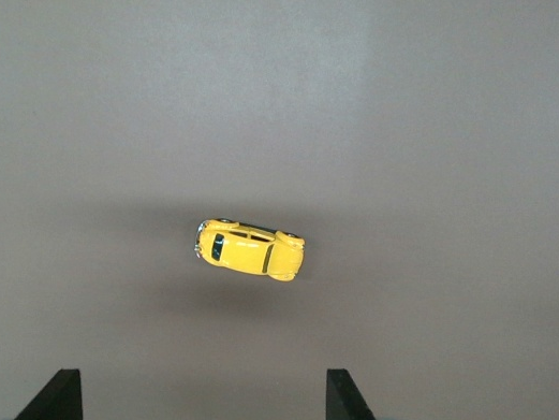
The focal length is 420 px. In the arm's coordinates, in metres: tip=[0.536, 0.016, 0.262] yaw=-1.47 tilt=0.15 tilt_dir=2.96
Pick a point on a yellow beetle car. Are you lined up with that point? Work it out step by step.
Yellow beetle car: pixel (249, 249)
Where the gripper would land: (232, 220)
Error right in the image ≈ 0.017 m
Error up in the image ≈ -0.022 m
Image right, in the arm's axes = (cos(yaw), sin(yaw)) = (cos(-1.47), sin(-1.47)) = (0.101, -0.995)
Image up, in the arm's axes = (-sin(yaw), cos(yaw)) = (0.995, 0.101)
Move = error right × image right + error up × image up = 0.017 × (0.101, -0.995) + (-0.022) × (0.995, 0.101) = (-0.020, -0.019) m
Target = tip + move = (0.536, 0.016) + (-0.020, -0.019) = (0.516, -0.003) m
Distance to move = √((-0.020)² + (-0.019)²) = 0.028 m
Lined up (within 0.02 m)? 0.028 ≥ 0.02, so no
